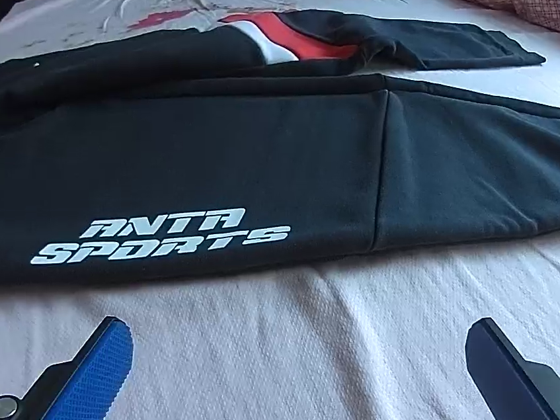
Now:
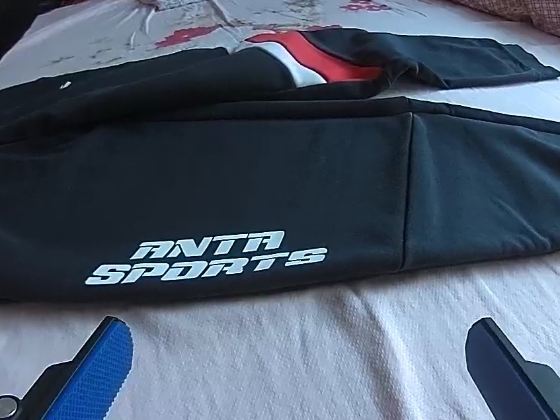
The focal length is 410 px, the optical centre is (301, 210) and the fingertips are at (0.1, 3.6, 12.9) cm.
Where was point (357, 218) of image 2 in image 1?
[325, 195]
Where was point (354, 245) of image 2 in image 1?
[321, 223]
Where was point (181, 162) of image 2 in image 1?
[143, 139]
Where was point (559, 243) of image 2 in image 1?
[546, 225]
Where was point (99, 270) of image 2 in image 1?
[46, 249]
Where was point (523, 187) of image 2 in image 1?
[506, 167]
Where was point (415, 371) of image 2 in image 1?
[388, 363]
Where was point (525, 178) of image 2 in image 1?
[509, 158]
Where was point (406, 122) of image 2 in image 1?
[381, 98]
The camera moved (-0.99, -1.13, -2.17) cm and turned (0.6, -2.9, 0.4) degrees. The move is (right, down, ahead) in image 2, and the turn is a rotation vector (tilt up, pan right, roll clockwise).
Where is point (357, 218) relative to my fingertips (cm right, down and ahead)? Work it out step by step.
Match in image 1: (325, 195)
Lens distortion: small
Without the rotation = (325, 195) rotated by (-0.6, 2.9, -0.4) degrees = (346, 199)
Parallax in y = 199 - 218 = -19 px
Pixels from centre = 199 - 210 = -11 px
Depth = (focal length × move down - pixels from centre × move ahead) / parallax = (410 × (-1.13) - (-11) × (-2.17)) / (-19) = (-463.3 - 23.87) / (-19) = -487.17 / (-19) = 25.6 cm
Right of the camera = (x - centre x) × depth / focal length = (357 - 301) × 25.6 / 410 = 3.5 cm
Down from the camera = (y - centre y) × depth / focal length = (218 - 210) × 25.6 / 410 = 0.5 cm
Offset = (right, down, depth) - fingertips = (3.5, 0.5, 25.6) - (0.1, 3.6, 12.9) = (3.4, -3.1, 12.7) cm
Between the fingers? no
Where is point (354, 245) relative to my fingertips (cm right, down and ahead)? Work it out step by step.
Match in image 1: (321, 223)
Lens distortion: small
Without the rotation = (321, 223) rotated by (-0.6, 2.9, -0.4) degrees = (342, 227)
Parallax in y = 227 - 245 = -18 px
Pixels from centre = 227 - 210 = 17 px
Depth = (focal length × move down - pixels from centre × move ahead) / parallax = (410 × (-1.13) - 17 × (-2.17)) / (-18) = (-463.3 - (-36.89)) / (-18) = -426.41 / (-18) = 23.7 cm
Right of the camera = (x - centre x) × depth / focal length = (354 - 301) × 23.7 / 410 = 3.1 cm
Down from the camera = (y - centre y) × depth / focal length = (245 - 210) × 23.7 / 410 = 2.0 cm
Offset = (right, down, depth) - fingertips = (3.1, 2.0, 23.7) - (0.1, 3.6, 12.9) = (3.0, -1.6, 10.8) cm
Between the fingers? no
